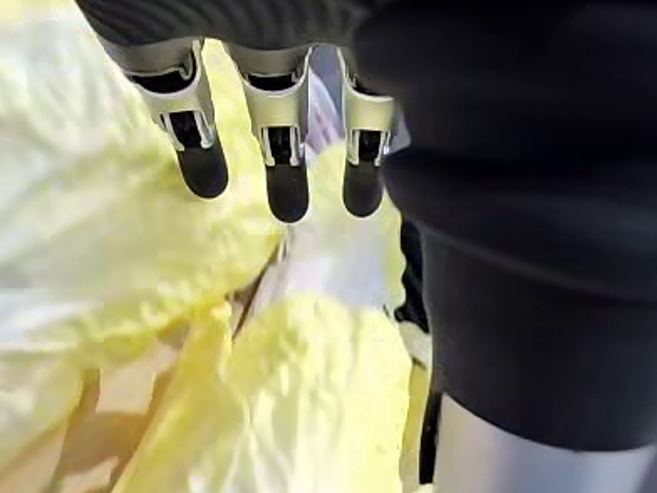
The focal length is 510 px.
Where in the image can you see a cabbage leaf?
(22, 227)

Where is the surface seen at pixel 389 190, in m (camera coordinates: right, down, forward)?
(0.009, -0.008, 0.070)

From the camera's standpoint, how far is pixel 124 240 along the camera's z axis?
0.208m

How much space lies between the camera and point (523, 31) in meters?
0.052

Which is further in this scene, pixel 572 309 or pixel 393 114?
pixel 393 114

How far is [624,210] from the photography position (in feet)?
0.169

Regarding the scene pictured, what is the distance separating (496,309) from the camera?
63mm

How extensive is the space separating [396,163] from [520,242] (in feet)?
0.066

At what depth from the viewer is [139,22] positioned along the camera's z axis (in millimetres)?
107

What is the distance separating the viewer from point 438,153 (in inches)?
2.49

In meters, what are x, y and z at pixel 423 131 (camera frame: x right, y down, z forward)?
(0.012, -0.014, 0.064)

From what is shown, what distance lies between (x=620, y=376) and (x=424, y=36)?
0.046m

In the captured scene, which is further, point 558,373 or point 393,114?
point 393,114

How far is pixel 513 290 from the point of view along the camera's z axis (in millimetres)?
61

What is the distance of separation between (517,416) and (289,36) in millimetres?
77

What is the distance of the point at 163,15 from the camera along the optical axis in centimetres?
10.3
